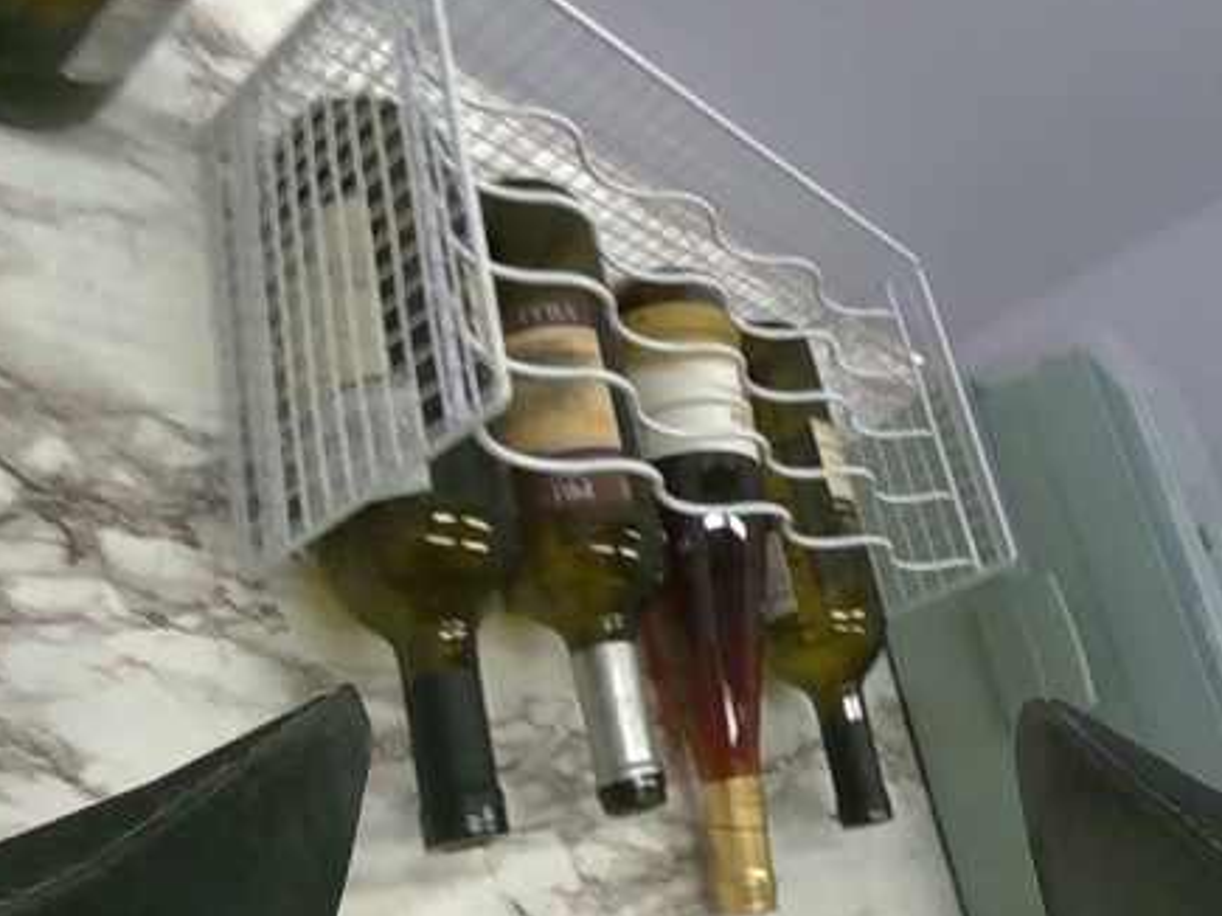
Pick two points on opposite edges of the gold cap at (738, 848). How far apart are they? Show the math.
Actual span ≈ 6.3 cm
Endpoints: (728, 778), (748, 914)
Span in pixels = √((748 - 728)² + (914 - 778)²) = 137 px
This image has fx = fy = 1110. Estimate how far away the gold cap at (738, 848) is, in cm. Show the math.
Depth = focal length · actual span / span in pixels = 1110 · 6.3 / 137 = 51.0 cm
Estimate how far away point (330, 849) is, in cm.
13.5
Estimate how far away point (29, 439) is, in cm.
35.6
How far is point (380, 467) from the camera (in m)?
0.348
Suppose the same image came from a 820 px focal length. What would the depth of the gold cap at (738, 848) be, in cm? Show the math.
Depth = focal length · actual span / span in pixels = 820 · 6.3 / 137 = 37.7 cm
